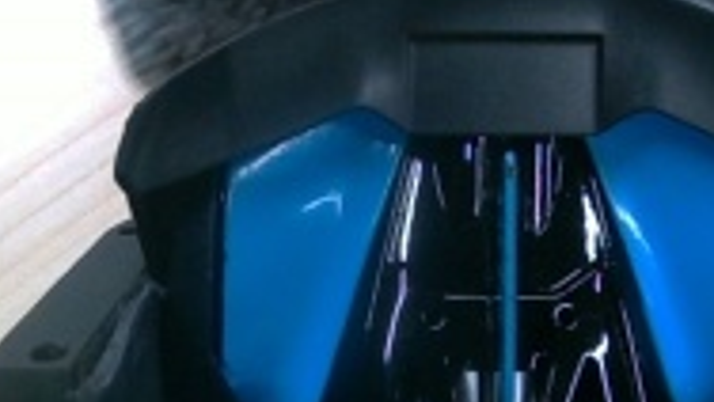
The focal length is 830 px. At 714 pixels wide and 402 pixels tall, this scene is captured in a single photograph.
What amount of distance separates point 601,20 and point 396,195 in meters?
0.023

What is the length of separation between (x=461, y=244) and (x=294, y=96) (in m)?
0.019

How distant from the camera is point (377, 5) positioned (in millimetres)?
69

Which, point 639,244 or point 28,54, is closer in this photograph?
point 639,244

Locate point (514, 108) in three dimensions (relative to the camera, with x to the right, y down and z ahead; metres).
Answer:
(0.013, -0.008, 0.069)

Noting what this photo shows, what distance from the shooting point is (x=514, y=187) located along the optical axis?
71 millimetres

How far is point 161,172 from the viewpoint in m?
0.074

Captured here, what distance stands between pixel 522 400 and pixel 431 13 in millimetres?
34

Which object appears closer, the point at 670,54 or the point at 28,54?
the point at 670,54

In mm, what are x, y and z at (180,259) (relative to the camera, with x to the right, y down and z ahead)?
(-16, 5, 75)

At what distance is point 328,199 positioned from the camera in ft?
0.240

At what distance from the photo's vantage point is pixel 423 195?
7.2 centimetres

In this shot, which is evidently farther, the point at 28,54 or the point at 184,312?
the point at 28,54

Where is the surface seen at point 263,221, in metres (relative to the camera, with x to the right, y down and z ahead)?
(-0.008, 0.002, 0.074)

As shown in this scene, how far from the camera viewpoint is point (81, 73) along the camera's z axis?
26.7 cm

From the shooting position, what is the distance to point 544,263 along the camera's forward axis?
71 mm

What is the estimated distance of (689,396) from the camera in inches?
2.73

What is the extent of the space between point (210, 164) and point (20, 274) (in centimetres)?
17.0

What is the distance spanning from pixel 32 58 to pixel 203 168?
220 millimetres

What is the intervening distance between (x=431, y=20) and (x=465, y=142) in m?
0.011

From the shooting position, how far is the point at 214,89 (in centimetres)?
7.2
